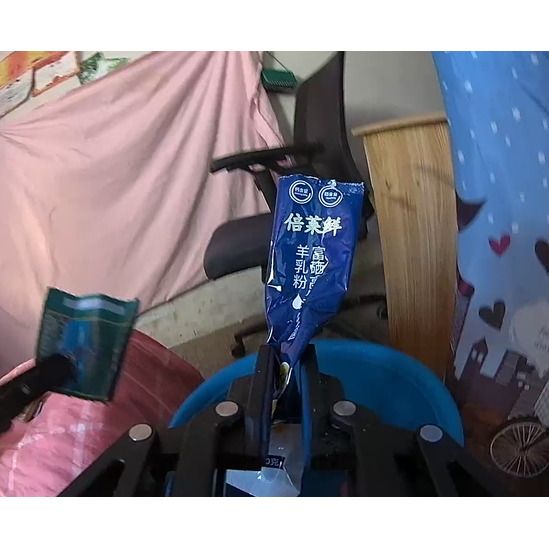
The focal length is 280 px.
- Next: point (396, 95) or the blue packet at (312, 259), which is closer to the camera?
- The blue packet at (312, 259).
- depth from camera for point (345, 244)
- 121 millimeters.
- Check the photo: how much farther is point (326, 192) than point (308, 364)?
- 27 millimeters.
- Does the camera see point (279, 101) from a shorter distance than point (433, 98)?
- Yes.
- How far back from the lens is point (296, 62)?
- 1104 millimeters.
